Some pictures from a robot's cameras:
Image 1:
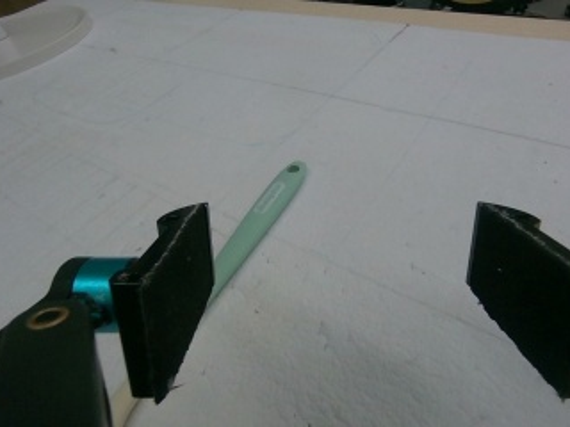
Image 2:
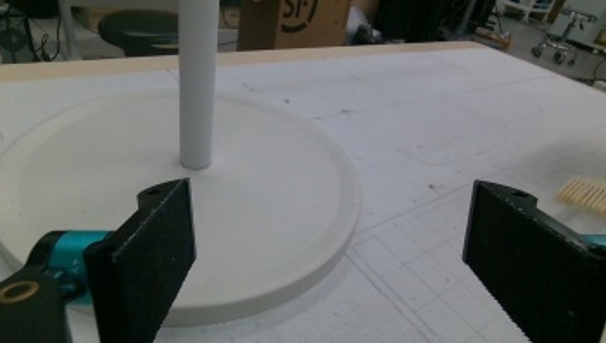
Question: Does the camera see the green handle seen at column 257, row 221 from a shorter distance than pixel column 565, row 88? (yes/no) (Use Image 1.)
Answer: yes

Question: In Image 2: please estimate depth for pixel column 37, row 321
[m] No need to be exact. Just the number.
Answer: 0.05

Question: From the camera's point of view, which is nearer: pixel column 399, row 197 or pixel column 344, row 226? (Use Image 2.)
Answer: pixel column 344, row 226

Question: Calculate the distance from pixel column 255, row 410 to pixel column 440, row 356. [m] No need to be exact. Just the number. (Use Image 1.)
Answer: 0.07

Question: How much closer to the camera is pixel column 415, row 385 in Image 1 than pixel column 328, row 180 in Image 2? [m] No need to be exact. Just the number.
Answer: 0.11

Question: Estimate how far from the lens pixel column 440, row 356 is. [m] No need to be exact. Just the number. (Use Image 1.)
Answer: 0.14

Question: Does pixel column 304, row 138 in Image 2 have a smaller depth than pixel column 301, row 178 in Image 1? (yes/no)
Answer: no

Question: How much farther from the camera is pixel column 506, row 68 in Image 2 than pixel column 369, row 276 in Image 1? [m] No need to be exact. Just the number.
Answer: 0.45

